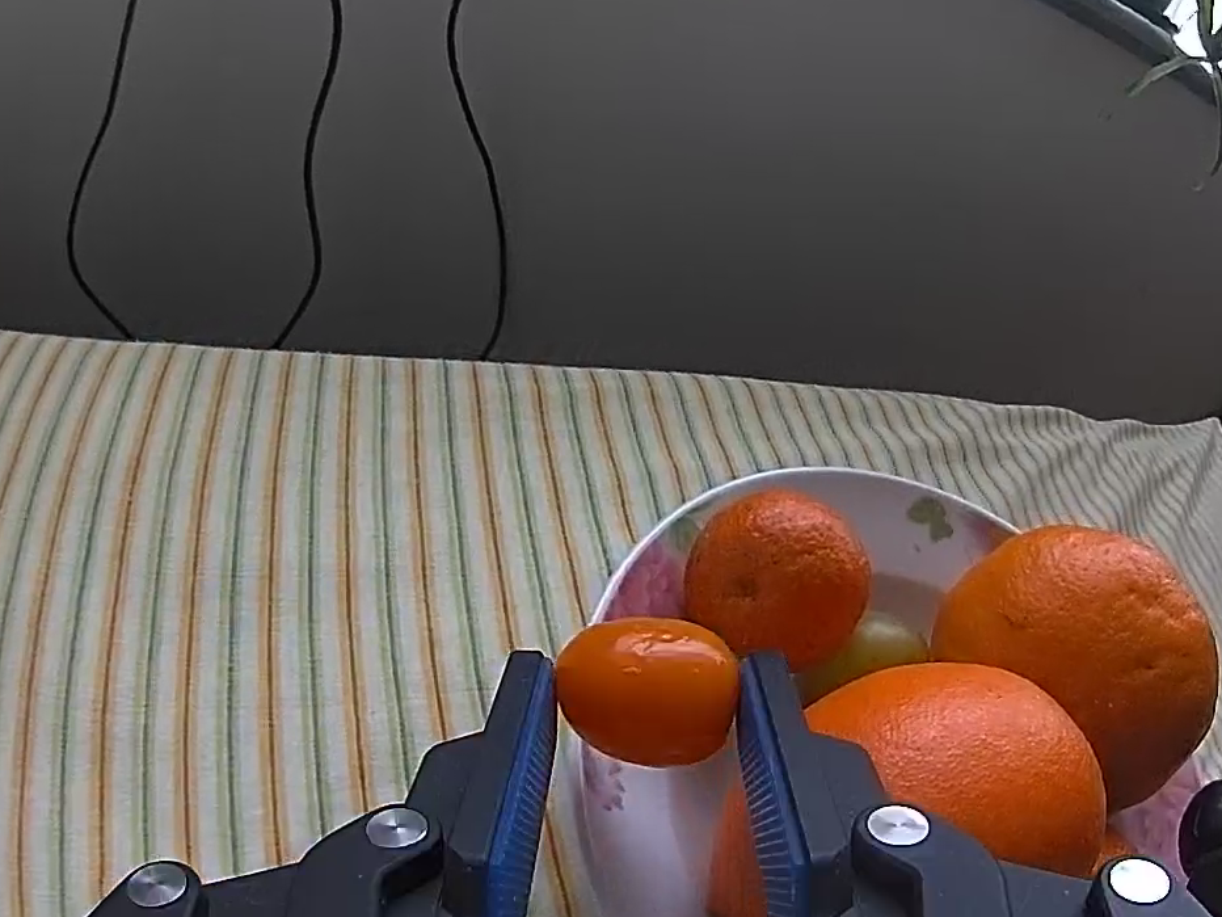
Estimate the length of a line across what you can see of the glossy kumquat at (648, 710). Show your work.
True span ≈ 2.3 cm
Opposite edges: (648, 617), (648, 766)
Span in pixels = 766 − 617 = 149 px
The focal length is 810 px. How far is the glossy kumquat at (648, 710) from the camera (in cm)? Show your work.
Depth = focal length × true span ÷ span in pixels = 810 × 2.3 ÷ 149 = 12.5 cm
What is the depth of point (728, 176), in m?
0.413
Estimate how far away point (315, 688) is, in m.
0.163
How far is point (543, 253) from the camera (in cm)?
42.7
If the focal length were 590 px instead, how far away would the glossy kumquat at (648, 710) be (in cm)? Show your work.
Depth = focal length × true span ÷ span in pixels = 590 × 2.3 ÷ 149 = 9.1 cm
